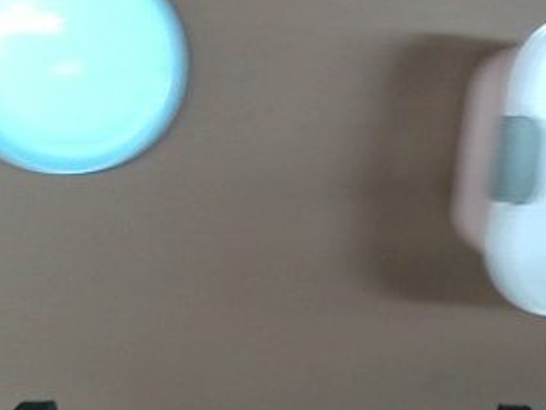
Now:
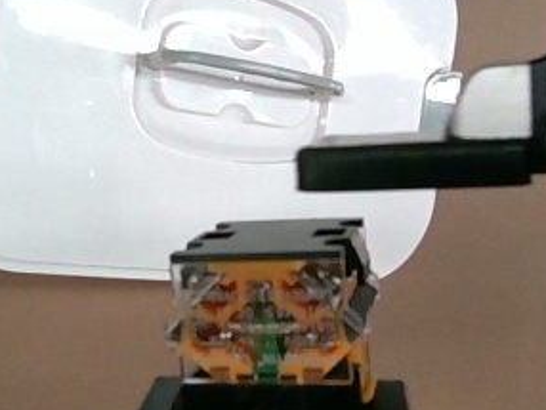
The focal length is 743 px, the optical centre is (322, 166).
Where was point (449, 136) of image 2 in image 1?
moved
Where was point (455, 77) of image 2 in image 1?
out of view
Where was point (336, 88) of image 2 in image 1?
out of view
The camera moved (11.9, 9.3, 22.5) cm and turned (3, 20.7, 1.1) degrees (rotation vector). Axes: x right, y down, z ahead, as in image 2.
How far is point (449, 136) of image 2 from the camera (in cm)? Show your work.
Match in image 1: it moved, so can't triangulate
Depth by eye ~ 11.4 cm
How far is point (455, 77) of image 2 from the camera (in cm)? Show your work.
Match in image 1: out of view, so can't triangulate
Depth by eye ~ 51.0 cm
